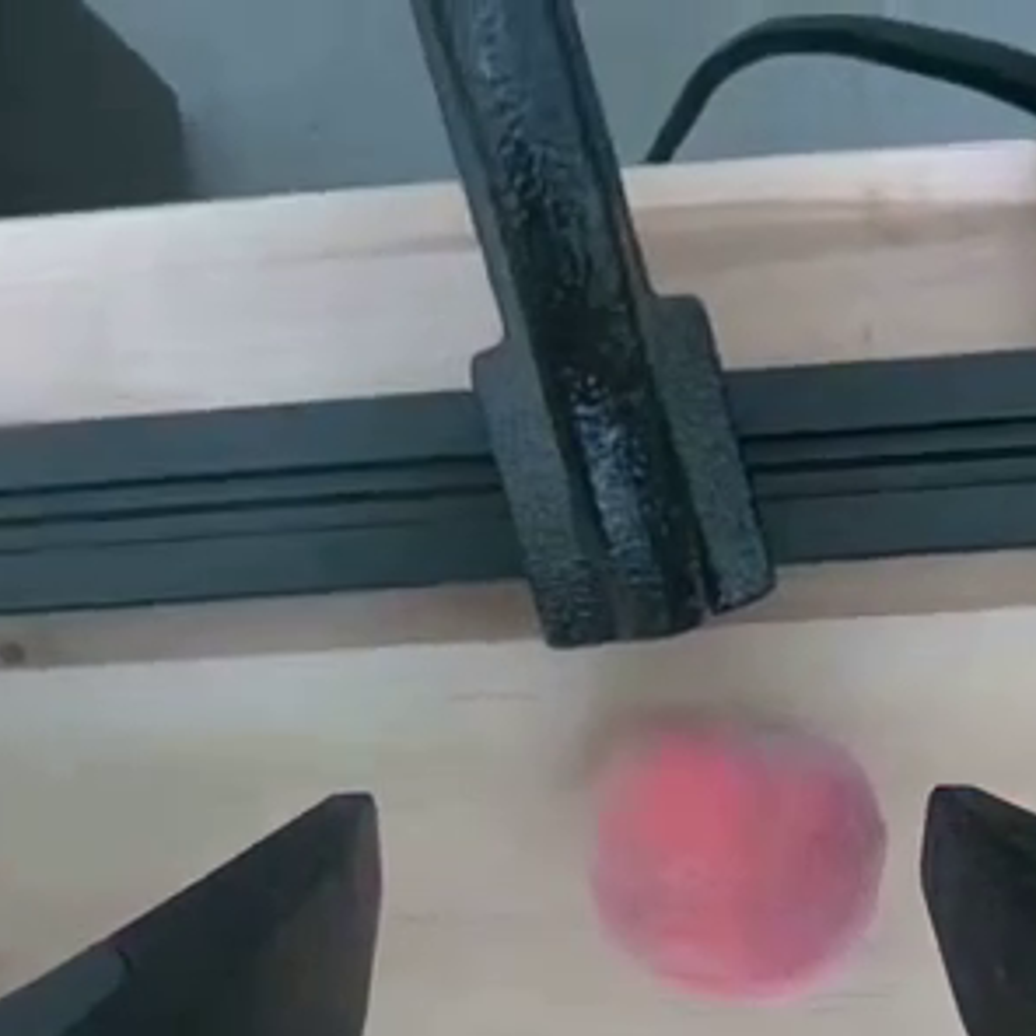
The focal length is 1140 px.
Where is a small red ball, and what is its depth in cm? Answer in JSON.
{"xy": [740, 820], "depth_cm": 13.2}
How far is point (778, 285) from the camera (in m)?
0.131
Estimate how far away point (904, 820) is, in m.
0.138
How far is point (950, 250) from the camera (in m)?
0.130
